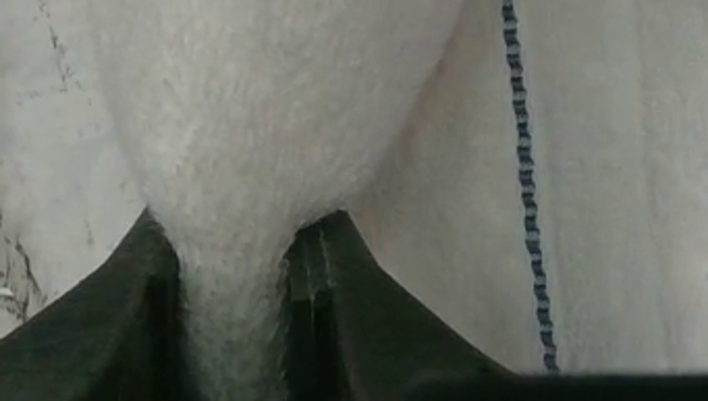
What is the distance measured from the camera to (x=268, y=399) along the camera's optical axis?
0.380 feet

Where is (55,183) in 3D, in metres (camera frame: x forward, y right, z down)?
(0.181, -0.061, -0.003)

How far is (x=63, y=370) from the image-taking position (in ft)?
0.25

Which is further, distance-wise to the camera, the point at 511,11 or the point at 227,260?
the point at 511,11

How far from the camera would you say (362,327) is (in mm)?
89

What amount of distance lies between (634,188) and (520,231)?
0.02 meters

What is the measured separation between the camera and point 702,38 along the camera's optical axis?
14.9cm

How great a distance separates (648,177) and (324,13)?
67 mm

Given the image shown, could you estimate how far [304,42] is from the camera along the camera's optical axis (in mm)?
117

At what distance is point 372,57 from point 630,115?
0.181 ft

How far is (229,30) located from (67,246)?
83mm

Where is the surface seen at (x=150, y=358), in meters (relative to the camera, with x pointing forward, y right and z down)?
(0.080, -0.018, 0.014)

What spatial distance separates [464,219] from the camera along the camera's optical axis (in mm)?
157

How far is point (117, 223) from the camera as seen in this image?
0.587 feet

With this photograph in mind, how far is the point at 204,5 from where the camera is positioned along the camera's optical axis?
0.12m

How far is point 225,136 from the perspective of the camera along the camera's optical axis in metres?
0.12

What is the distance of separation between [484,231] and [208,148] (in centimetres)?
5.7

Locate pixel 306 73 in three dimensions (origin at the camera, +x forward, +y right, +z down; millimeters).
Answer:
(118, -6, -17)
